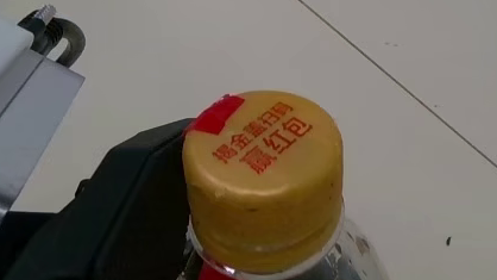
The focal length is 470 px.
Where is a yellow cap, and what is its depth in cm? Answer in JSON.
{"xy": [263, 153], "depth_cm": 7.9}
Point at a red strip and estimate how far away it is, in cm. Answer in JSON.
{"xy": [213, 118], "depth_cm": 8.2}
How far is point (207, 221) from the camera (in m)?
0.079
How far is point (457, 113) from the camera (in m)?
0.335
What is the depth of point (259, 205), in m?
0.075
